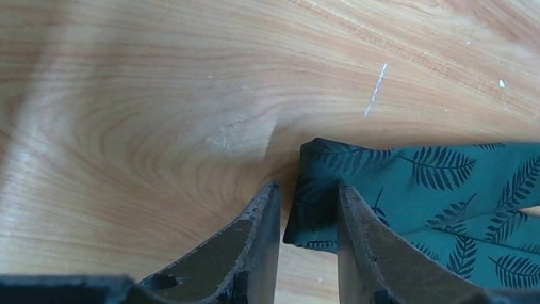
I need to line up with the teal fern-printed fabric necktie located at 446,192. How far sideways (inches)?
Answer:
right 2.2 inches
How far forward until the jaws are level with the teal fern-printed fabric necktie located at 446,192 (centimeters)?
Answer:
about 2.3 centimeters
